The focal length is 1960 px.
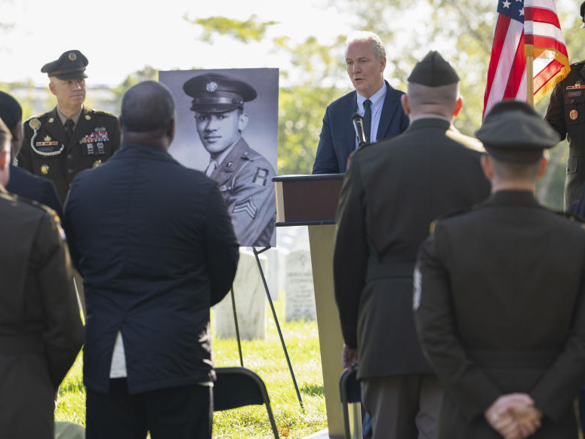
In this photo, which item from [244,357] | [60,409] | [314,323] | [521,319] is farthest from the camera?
[314,323]

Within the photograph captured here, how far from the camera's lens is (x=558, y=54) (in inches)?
548

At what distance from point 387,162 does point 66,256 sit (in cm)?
137

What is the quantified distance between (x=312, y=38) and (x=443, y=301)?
209 ft

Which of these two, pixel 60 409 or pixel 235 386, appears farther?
pixel 60 409

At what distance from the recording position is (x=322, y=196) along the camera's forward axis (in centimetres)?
1048

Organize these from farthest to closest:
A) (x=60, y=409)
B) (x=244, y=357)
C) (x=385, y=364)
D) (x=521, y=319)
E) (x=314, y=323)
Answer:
(x=314, y=323)
(x=244, y=357)
(x=60, y=409)
(x=385, y=364)
(x=521, y=319)

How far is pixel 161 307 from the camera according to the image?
24.7ft

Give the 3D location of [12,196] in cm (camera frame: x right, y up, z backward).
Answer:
(-101, 8, -706)

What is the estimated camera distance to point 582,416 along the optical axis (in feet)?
31.0

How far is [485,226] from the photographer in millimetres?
6013

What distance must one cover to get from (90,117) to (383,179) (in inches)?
304

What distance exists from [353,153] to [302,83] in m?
64.0

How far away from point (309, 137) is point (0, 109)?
63940mm

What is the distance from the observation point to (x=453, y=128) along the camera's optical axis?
26.8ft

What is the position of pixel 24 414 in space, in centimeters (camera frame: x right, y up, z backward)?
(-94, -69, -691)

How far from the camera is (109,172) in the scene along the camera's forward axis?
7.72 metres

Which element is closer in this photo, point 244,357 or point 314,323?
point 244,357

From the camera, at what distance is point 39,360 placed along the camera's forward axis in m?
7.05

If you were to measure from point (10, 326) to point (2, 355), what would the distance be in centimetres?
11

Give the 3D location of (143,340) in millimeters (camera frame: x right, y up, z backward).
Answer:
(-569, -460, -7459)

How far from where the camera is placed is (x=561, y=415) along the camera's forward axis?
5993mm
